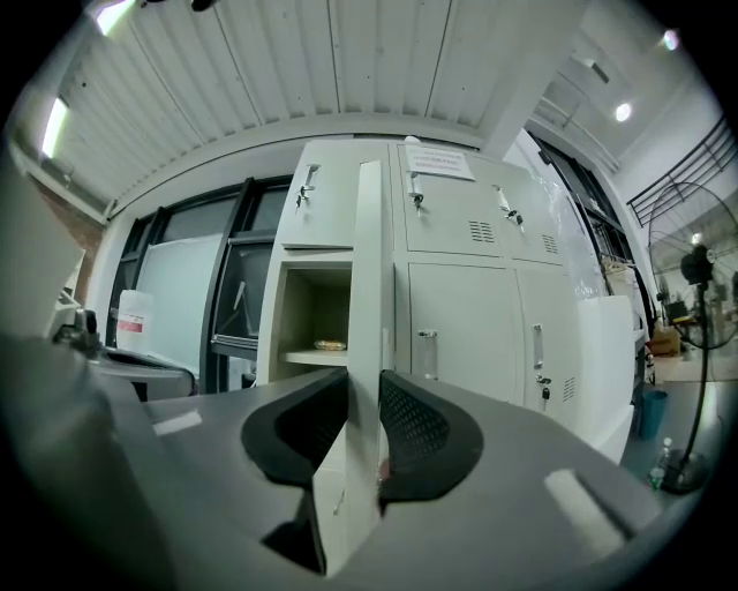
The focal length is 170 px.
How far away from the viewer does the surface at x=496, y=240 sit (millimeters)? 398
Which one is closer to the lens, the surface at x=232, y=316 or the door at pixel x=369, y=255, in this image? door at pixel x=369, y=255
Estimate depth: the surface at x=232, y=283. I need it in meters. 1.208
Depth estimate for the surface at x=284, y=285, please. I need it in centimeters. 38.6
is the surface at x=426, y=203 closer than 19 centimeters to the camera No
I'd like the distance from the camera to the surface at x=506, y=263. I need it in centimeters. 38.1
